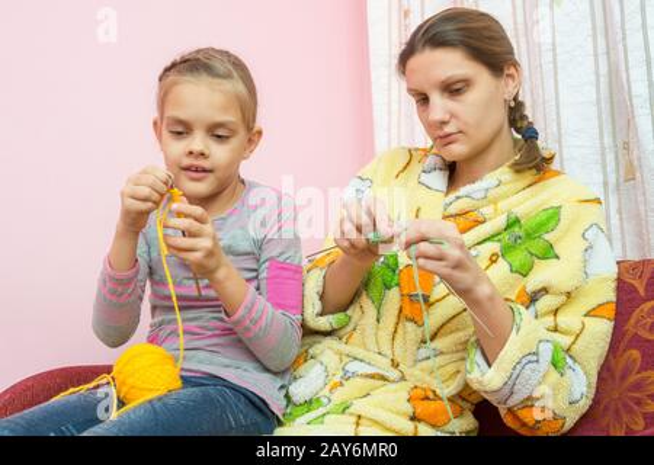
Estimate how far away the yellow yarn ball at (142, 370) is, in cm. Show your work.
Edges: (114, 384), (176, 360)
Physical span ~ 8.9 cm
Span in pixels = sqrt((176 - 114)**2 + (384 - 360)**2) = 66 px
Focal length ~ 720 px
Depth = focal length * physical span / span in pixels = 720 * 8.9 / 66 = 97.1 cm
